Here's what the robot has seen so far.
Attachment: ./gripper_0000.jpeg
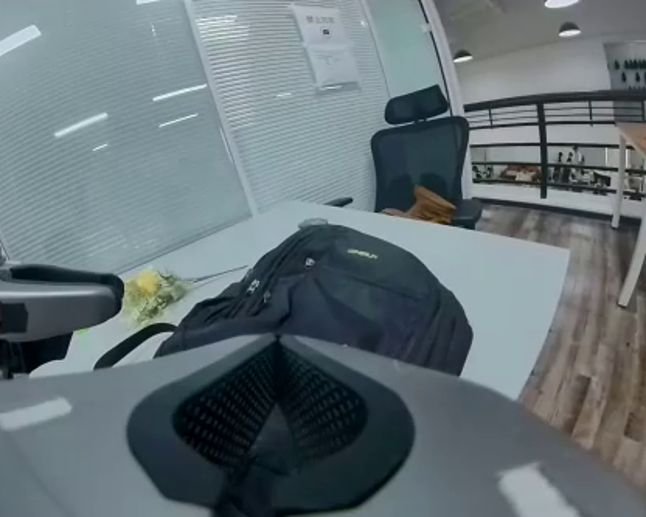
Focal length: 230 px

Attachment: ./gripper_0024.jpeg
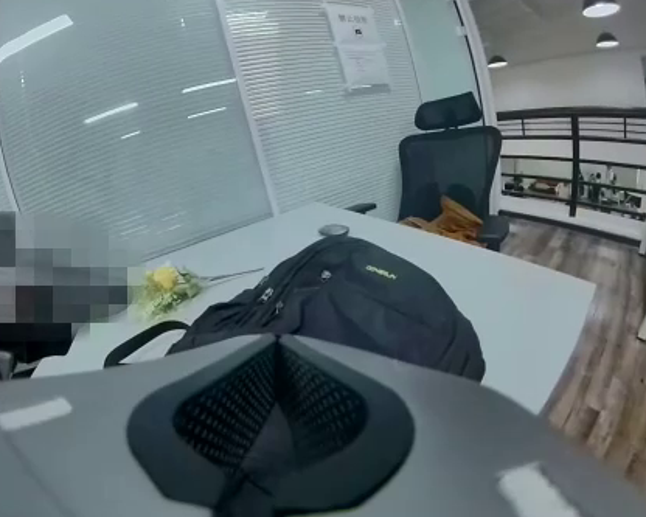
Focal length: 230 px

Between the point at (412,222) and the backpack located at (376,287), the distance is 953 millimetres.
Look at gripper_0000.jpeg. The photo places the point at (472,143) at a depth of 2506 millimetres.
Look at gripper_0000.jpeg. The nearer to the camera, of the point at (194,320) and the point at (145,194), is the point at (194,320).
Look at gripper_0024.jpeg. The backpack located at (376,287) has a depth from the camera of 330 millimetres.
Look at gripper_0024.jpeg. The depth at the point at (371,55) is 998 millimetres.
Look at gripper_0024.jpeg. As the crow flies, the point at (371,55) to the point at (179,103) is 1033 millimetres.
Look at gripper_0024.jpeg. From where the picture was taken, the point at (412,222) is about 1178 millimetres away.
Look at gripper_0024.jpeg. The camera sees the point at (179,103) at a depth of 680 millimetres.
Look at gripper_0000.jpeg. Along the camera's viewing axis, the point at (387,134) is 1185 millimetres out.
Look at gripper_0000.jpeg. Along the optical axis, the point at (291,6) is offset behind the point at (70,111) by 341 millimetres.
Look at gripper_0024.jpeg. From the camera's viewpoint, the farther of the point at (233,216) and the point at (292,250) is the point at (233,216).
